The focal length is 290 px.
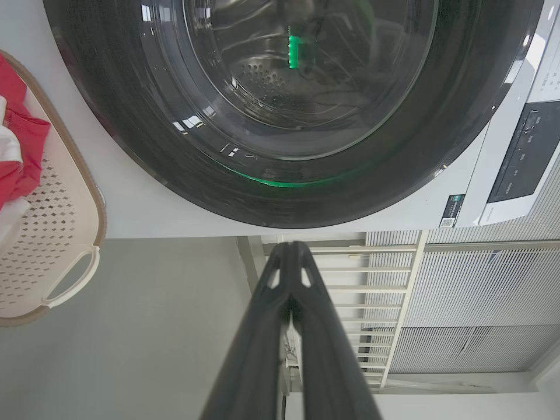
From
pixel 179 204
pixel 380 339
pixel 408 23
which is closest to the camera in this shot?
pixel 408 23

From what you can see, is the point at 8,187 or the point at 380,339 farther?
the point at 380,339

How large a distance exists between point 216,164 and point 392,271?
4.885 ft

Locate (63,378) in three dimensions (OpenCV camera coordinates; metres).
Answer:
(-0.442, 0.343, 0.557)

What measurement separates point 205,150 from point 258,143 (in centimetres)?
8.0

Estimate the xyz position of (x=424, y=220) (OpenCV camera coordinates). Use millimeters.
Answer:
(244, 17, 469)

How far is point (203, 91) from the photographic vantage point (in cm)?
40.8

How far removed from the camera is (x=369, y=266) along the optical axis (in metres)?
1.701

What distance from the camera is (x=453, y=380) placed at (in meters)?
2.189

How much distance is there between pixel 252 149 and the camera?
1.449ft

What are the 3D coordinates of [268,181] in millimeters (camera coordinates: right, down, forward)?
(-17, -45, 445)

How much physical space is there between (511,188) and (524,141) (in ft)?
0.266

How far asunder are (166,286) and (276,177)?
728mm

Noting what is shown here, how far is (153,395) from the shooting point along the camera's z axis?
89.0 cm

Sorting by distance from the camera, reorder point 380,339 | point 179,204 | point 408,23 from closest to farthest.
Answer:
point 408,23
point 179,204
point 380,339

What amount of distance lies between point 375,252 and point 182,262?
3.552 ft

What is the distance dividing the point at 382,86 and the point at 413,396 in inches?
100.74

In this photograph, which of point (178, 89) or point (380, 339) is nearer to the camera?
point (178, 89)

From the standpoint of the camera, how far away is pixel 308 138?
0.430m

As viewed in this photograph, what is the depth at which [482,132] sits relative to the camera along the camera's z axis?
0.380 meters

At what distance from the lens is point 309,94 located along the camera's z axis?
40.8cm

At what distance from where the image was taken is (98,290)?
0.661 m
